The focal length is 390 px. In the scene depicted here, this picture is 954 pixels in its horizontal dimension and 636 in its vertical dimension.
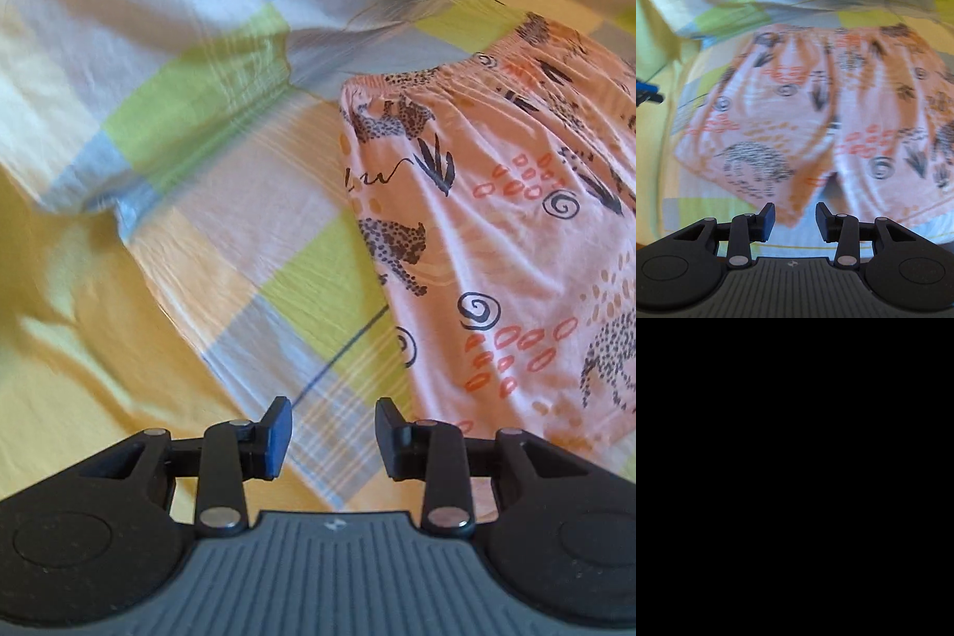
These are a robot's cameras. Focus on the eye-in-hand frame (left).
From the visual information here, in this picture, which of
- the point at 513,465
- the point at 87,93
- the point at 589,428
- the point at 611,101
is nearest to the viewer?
the point at 513,465

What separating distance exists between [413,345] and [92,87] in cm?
27.2

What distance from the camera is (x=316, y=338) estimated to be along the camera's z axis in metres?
0.26

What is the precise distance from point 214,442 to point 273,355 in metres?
0.17

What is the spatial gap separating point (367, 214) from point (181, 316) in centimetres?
15.9

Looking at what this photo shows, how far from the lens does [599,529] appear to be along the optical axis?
45 millimetres

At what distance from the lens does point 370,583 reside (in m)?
0.04

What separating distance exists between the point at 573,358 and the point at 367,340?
14.8 centimetres

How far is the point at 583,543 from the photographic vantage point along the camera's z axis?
4.3cm

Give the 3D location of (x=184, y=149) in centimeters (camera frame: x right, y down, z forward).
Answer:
(-11.2, -14.0, 29.0)

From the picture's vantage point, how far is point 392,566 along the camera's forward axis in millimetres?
47

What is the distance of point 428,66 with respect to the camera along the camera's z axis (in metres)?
0.32

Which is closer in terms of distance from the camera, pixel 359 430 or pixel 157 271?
pixel 359 430

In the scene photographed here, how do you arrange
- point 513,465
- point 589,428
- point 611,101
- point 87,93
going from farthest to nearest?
point 611,101, point 589,428, point 87,93, point 513,465

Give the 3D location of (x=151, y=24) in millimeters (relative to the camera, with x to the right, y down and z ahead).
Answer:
(-110, -189, 182)

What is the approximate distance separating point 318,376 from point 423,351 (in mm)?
70

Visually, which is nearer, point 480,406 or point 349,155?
point 480,406

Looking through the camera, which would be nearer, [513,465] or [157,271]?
[513,465]

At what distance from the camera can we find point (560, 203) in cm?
26.0

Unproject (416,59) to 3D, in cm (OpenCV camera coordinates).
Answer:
(9.9, -26.7, 32.8)

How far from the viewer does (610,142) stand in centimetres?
26.9

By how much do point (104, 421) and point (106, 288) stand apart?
0.12m

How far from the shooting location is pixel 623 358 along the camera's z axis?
0.22m
